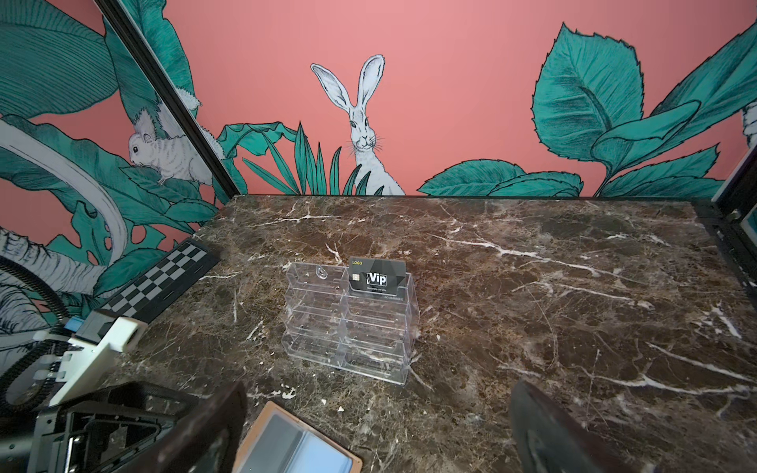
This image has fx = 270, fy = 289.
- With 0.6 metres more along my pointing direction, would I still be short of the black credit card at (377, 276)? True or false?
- false
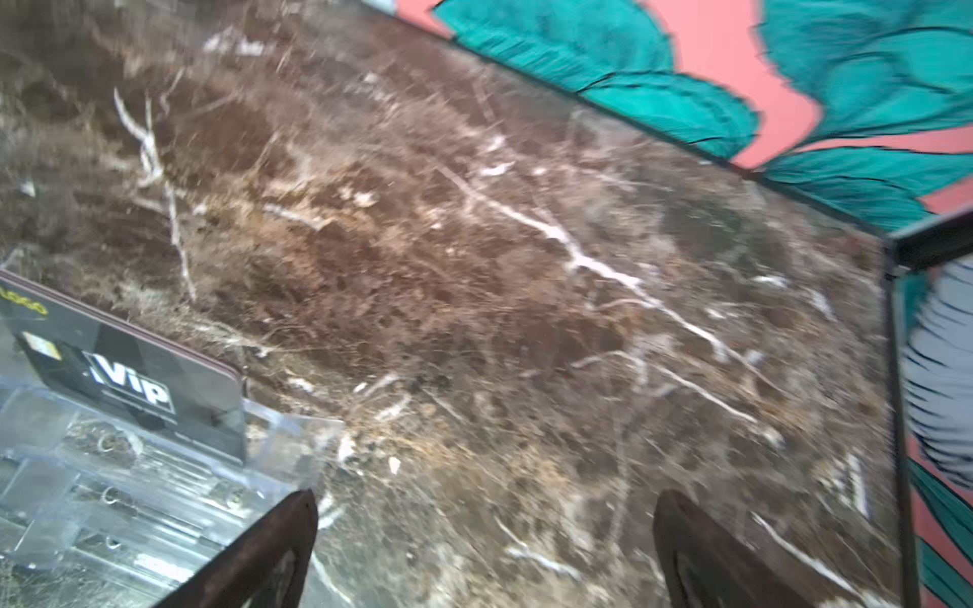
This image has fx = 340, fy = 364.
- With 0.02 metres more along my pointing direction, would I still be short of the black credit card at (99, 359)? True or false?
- true
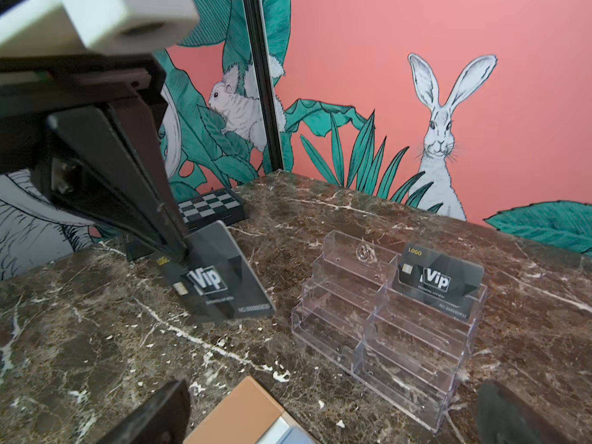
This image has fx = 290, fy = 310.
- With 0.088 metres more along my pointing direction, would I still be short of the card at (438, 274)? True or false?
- true
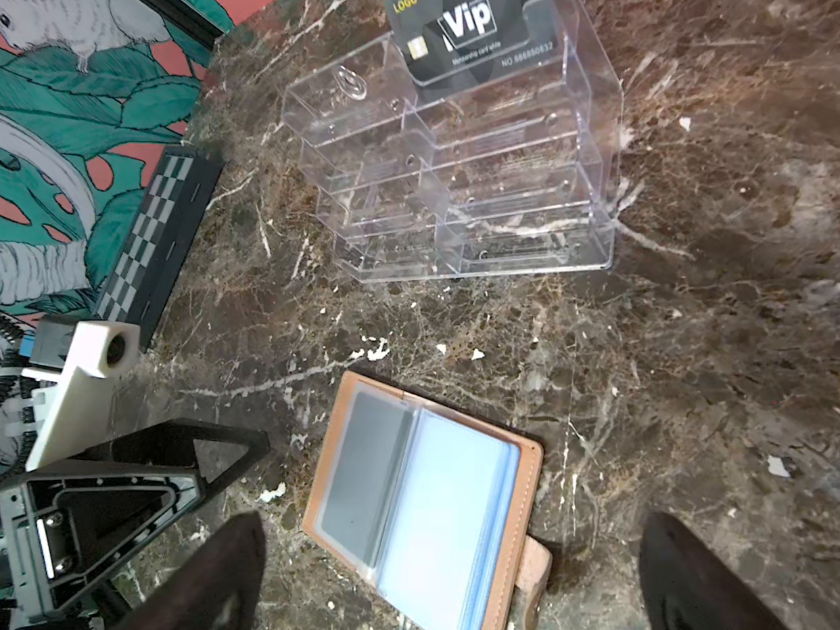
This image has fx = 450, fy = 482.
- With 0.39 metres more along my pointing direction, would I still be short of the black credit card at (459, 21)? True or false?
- false
